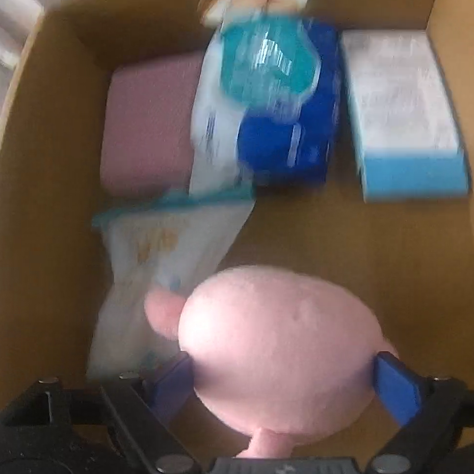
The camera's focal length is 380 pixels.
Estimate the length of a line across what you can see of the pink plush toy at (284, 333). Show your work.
Actual span: about 7.4 cm
Endpoints: (196, 393), (348, 292)
Span in pixels = sqrt((348 - 196)^2 + (393 - 292)^2) = 182 px
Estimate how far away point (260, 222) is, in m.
0.238
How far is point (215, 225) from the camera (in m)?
0.222
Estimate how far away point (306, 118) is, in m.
0.210
